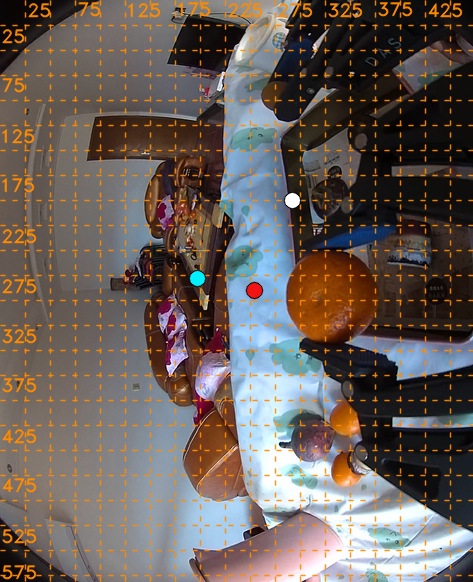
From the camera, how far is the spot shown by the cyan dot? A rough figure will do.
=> Around 6 feet
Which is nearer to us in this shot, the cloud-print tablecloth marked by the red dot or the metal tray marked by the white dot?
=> The metal tray
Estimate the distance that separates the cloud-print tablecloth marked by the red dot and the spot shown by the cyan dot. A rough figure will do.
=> Around 5 feet
